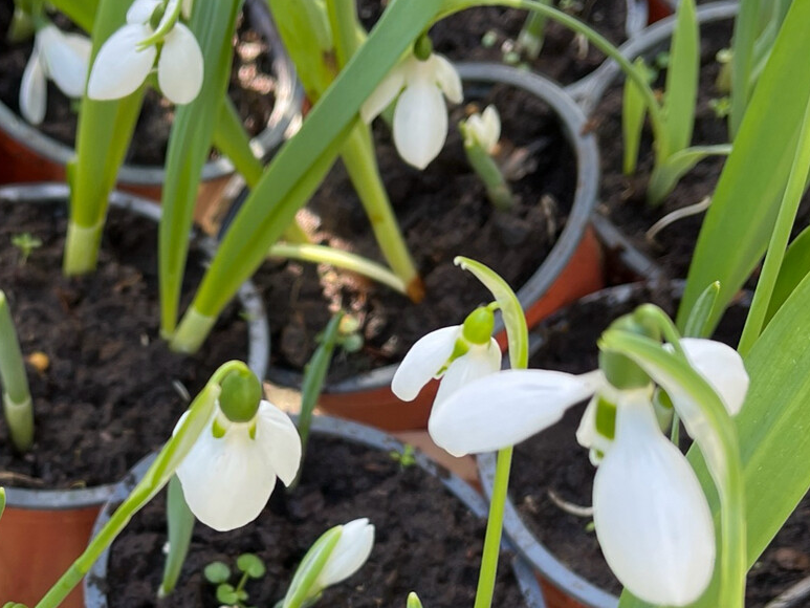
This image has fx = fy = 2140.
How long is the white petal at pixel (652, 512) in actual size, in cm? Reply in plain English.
It measures roughly 2.6 centimeters.

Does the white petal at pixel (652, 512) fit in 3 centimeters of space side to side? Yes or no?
yes

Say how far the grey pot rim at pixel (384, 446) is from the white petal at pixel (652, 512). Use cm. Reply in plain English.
21.6 centimeters

